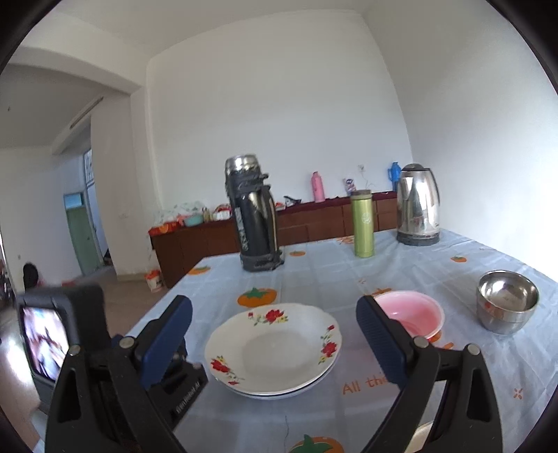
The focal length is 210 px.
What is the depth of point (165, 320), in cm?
8.4
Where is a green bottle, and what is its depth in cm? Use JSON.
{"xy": [362, 222], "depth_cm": 54.2}
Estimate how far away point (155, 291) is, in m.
2.657
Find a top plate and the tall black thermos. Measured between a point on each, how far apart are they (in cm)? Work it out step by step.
Top plate: at (275, 347), depth ≈ 27.5 cm
Tall black thermos: at (254, 215), depth ≈ 57.9 cm
Offset in the image plane ≈ 22.3 cm
Depth offset = 57.9 - 27.5 = 30.4 cm
Straight-line distance = sqrt(offset in the image plane^2 + depth offset^2) = sqrt(22.3^2 + 30.4^2) = 37.7 cm
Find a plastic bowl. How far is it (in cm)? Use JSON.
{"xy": [412, 314], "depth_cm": 25.1}
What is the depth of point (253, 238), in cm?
59.1
